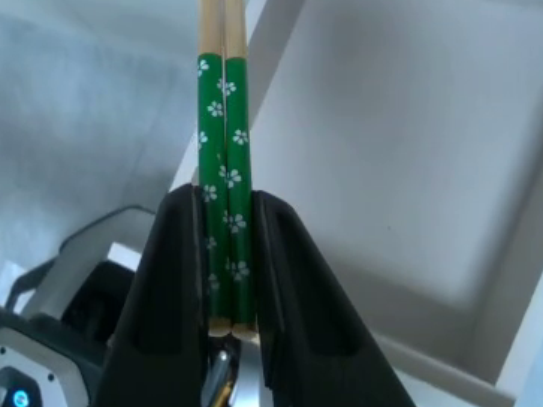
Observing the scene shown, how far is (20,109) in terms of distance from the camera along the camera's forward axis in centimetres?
112.4

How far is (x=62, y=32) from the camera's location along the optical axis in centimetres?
105.9

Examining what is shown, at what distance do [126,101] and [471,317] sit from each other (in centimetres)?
83.3

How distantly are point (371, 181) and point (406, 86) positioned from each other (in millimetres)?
121

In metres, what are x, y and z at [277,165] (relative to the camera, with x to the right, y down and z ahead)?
(0.005, -0.048, 0.632)

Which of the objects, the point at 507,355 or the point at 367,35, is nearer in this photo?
the point at 507,355

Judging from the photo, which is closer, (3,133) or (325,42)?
(325,42)

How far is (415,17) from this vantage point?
63.4cm

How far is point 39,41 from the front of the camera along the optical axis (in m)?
1.131

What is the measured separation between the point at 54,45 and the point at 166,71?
0.992ft

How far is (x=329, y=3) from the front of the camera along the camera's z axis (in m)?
0.649

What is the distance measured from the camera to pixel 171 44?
0.875 metres

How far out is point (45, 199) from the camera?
109.7 cm

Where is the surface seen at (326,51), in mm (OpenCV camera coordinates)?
(66, -191, 642)

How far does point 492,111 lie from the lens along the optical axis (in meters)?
0.608

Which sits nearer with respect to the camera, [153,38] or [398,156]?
[398,156]

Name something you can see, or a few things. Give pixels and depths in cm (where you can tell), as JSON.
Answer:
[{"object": "chopsticks", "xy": [219, 145]}, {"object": "drawer", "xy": [431, 160], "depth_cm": 61.0}]

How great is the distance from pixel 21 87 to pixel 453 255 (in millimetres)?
1033
